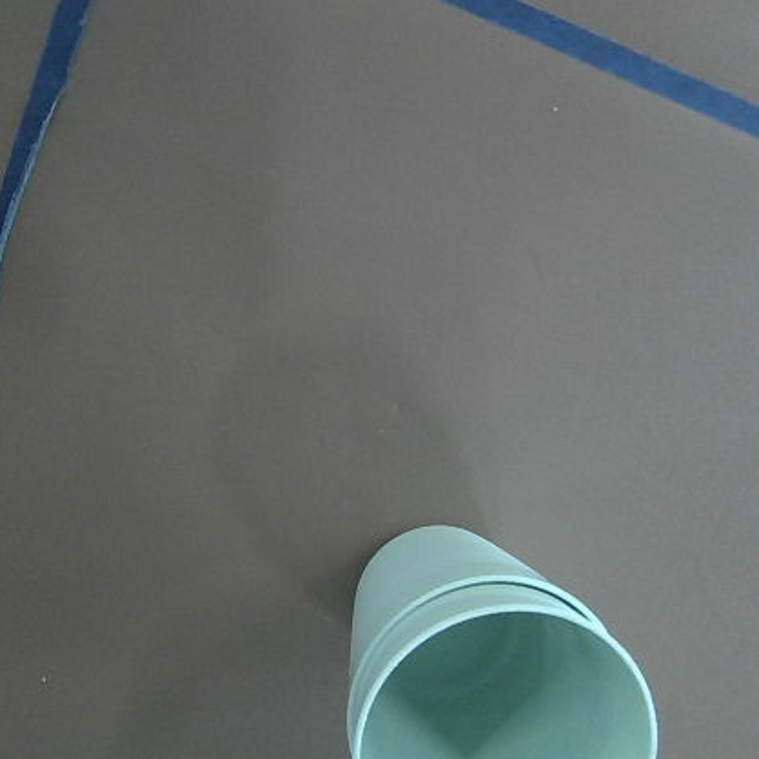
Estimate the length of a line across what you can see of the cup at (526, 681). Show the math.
Actual span ≈ 8.1 cm
Opposite edges: (351, 681), (645, 681)
Span in pixels = 645 − 351 = 294 px
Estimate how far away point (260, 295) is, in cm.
27.8
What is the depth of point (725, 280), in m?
0.295
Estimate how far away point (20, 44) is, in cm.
25.9
